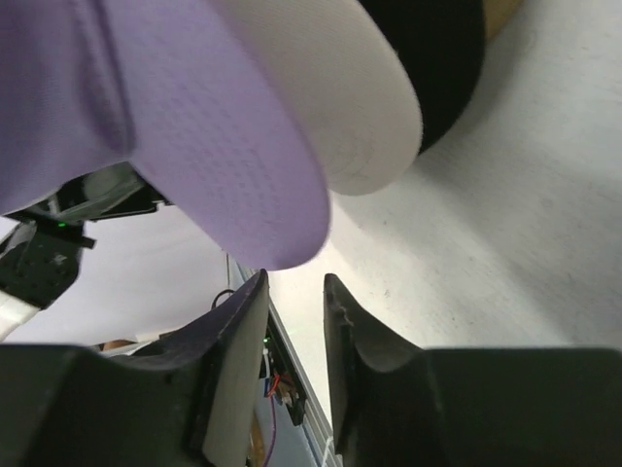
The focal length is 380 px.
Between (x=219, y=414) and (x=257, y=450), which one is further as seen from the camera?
(x=257, y=450)

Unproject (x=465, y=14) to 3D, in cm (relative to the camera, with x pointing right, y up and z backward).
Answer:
(4.4, 6.4, -10.7)

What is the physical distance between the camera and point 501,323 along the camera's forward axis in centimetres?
16.0

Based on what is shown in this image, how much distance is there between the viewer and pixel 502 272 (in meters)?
0.155

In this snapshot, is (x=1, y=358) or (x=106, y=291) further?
(x=106, y=291)

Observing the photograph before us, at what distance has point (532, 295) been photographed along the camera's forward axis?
0.144 metres

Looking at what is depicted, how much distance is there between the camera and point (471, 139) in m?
0.159

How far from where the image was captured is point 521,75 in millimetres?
134

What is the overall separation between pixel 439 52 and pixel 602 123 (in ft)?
0.174

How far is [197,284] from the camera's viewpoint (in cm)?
83.0

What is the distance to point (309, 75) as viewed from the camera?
10.7 cm

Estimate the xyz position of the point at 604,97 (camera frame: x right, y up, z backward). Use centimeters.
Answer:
(8.7, 4.2, -11.1)

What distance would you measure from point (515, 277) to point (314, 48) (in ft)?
0.376

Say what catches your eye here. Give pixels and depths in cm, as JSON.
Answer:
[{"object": "lavender brim", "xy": [214, 146], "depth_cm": 10.9}, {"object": "white brim", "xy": [330, 97], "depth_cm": 11.3}, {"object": "black hat", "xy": [438, 58], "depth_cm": 11.6}]

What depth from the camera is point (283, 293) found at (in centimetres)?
45.9

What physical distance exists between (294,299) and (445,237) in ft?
0.855

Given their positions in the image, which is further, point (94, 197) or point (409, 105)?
point (94, 197)

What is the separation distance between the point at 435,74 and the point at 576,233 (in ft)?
0.229
